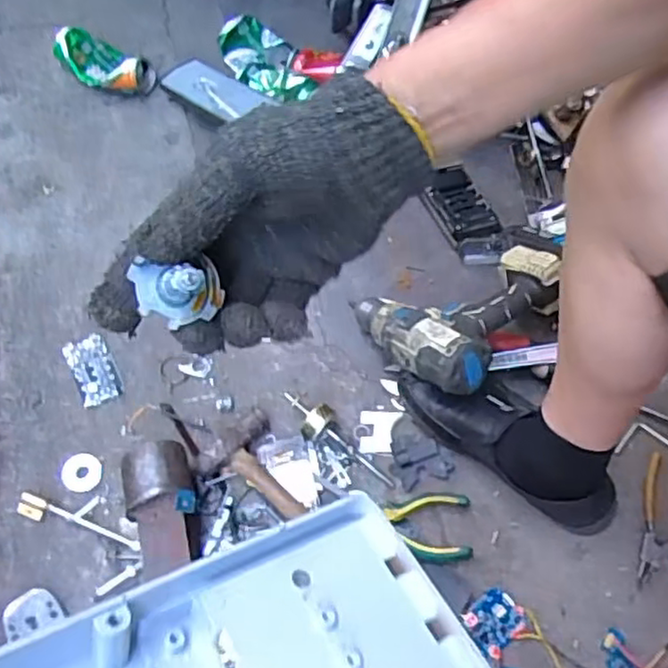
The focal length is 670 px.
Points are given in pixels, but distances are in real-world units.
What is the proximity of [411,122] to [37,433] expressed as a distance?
692 millimetres

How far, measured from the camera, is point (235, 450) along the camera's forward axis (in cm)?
78.7

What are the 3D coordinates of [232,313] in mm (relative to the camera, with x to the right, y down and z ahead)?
(-48, -10, 312)

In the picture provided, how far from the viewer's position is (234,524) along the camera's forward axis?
75.0cm

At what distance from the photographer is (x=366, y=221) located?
1.070 ft

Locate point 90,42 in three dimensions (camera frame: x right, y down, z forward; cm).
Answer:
(-41.2, -49.3, 110.2)

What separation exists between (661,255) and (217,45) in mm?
1045

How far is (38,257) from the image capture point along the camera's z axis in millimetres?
931

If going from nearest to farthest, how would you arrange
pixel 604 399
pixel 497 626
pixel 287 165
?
pixel 287 165 < pixel 604 399 < pixel 497 626

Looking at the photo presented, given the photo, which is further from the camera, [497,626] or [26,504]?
[26,504]

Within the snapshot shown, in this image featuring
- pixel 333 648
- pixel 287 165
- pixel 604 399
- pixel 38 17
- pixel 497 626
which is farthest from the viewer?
pixel 38 17

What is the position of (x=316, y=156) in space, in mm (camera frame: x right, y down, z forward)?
(-8, -79, 293)

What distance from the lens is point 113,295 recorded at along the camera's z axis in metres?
0.32

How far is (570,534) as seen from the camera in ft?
2.35

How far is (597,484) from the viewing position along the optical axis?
0.66 metres

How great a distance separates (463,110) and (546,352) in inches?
20.61

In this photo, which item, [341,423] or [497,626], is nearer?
[497,626]

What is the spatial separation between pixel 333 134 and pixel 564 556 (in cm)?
57.2

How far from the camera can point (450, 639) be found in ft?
0.73

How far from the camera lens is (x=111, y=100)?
3.572 feet

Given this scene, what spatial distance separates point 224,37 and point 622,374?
0.94 metres

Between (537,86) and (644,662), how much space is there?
1.883 ft

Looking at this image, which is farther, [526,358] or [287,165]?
[526,358]
